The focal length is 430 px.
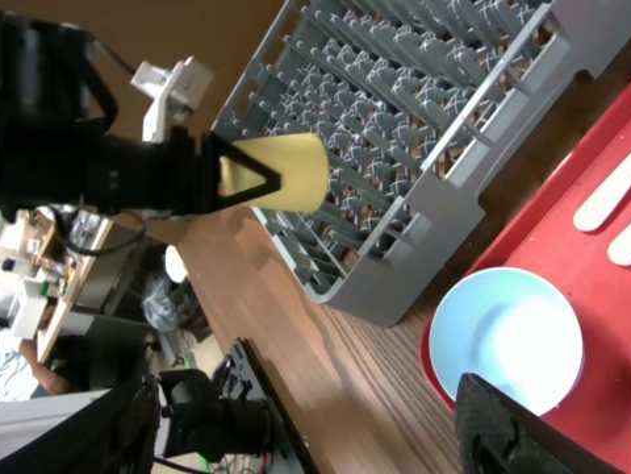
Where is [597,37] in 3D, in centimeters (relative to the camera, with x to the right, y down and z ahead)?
(24.4, -17.2, 37.0)

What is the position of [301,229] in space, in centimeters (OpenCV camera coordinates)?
(-1.9, -1.0, 58.5)

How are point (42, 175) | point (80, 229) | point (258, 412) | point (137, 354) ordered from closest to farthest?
point (42, 175) < point (258, 412) < point (80, 229) < point (137, 354)

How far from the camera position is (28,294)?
6.477ft

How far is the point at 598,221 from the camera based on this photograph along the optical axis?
349mm

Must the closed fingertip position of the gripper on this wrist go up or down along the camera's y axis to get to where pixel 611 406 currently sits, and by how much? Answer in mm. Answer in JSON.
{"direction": "down", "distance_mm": 87}

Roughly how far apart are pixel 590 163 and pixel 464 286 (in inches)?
6.02

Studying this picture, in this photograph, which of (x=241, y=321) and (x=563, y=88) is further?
(x=241, y=321)

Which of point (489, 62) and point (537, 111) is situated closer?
point (537, 111)

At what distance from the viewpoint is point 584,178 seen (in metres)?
0.373

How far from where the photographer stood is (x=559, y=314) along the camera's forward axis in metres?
0.332

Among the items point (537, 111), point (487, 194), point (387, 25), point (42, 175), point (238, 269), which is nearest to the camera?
point (42, 175)

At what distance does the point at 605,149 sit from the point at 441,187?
5.49 inches

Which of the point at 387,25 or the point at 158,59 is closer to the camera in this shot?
the point at 387,25

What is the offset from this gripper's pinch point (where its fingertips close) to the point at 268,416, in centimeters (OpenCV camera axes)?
(-5.5, 18.5, 42.5)

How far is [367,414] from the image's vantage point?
457 millimetres

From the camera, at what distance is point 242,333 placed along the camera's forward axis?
2.194 feet

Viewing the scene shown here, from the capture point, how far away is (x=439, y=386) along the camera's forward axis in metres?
0.399

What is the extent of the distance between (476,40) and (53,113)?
0.460 m

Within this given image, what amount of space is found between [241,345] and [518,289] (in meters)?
0.407

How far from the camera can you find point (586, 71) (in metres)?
0.391

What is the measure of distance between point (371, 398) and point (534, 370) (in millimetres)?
175

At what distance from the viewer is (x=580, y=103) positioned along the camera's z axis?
397 millimetres

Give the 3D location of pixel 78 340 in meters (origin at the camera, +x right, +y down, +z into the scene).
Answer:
(-1.351, 0.588, 2.385)

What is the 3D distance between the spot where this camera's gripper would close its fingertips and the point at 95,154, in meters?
0.270

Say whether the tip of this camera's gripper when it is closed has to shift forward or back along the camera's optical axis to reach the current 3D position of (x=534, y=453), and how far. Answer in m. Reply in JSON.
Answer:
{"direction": "back", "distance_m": 0.031}

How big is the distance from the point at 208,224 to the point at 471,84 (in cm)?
58.3
